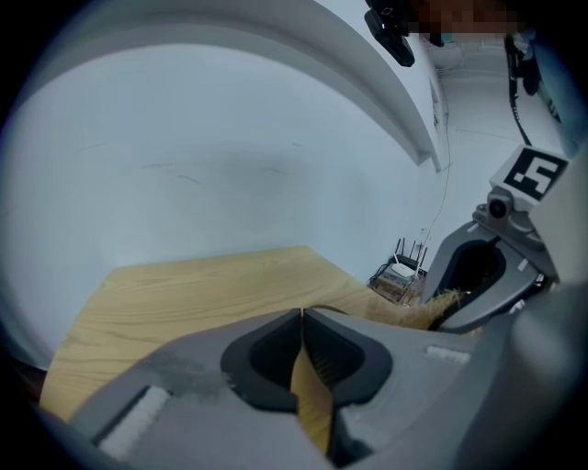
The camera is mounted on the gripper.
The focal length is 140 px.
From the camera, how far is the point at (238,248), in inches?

14.8

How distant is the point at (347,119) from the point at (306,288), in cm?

57.9

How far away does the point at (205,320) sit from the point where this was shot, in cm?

17.1

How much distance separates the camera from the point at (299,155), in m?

0.371

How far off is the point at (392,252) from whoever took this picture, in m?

1.077

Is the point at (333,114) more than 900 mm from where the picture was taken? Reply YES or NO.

NO.

